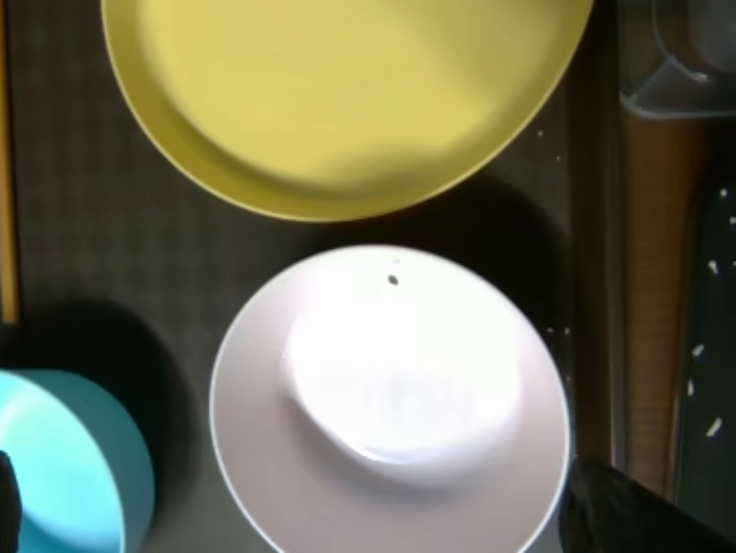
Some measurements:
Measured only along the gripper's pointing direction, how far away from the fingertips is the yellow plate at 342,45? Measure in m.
0.197
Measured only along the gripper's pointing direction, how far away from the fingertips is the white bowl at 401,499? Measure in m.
0.125
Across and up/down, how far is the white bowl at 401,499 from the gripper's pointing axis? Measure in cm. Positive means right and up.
+4.6, -11.7
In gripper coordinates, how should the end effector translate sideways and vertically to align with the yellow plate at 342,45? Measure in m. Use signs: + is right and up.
+0.023, +0.046
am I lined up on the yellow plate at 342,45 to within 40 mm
no
